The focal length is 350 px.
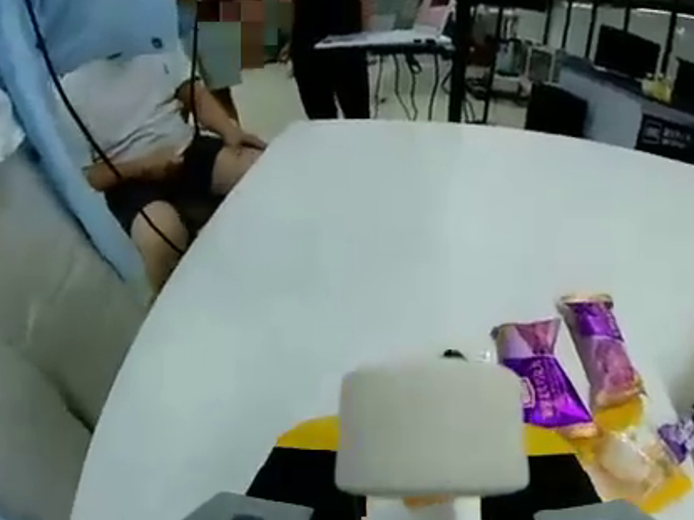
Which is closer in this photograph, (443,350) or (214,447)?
(214,447)

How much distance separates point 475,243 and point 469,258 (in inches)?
0.87

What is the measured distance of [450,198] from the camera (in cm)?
33.2

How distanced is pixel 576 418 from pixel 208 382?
0.650ft

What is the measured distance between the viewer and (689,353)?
15.5 cm

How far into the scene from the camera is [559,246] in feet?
0.862

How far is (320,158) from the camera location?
0.426m

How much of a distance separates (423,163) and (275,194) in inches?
7.01

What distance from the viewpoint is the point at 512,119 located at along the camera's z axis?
3.031 meters

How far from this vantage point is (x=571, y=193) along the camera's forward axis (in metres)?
0.339

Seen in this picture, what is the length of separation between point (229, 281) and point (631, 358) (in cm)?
28.5

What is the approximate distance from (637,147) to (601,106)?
45.6cm

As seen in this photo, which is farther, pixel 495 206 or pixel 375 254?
pixel 495 206

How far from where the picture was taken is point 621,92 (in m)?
1.462

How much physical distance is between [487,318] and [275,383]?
0.446ft

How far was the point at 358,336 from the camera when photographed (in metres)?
0.208

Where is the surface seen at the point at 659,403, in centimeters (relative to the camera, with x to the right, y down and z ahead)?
(18.1, 9.0, 13.6)

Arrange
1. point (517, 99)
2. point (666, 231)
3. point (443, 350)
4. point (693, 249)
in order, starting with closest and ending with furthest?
1. point (443, 350)
2. point (693, 249)
3. point (666, 231)
4. point (517, 99)

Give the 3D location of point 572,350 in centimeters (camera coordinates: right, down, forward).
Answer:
(13.7, 5.7, 18.0)

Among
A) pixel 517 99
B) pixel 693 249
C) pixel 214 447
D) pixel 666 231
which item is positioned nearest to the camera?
pixel 214 447

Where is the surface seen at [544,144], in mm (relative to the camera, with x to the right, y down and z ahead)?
(299, -183, 464)

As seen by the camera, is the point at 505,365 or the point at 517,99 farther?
the point at 517,99

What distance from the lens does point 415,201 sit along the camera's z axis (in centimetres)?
33.0
